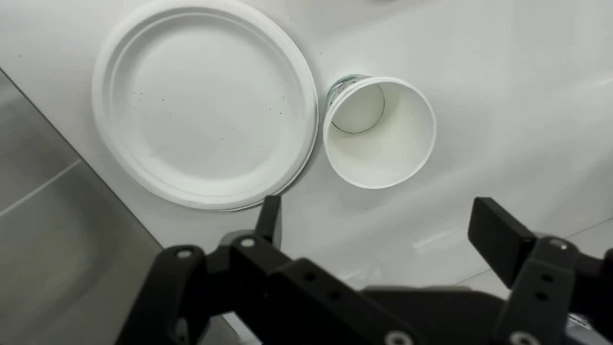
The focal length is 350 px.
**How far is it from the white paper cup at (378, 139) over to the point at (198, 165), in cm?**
Roughly 20.7 cm.

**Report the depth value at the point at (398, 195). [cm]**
Roughly 44.0 cm.

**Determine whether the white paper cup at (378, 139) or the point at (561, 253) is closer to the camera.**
The point at (561, 253).

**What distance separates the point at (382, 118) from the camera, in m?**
Roughly 0.395 m.

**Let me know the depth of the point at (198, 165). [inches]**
Roughly 15.9 in.

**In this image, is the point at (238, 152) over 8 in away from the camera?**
Yes.

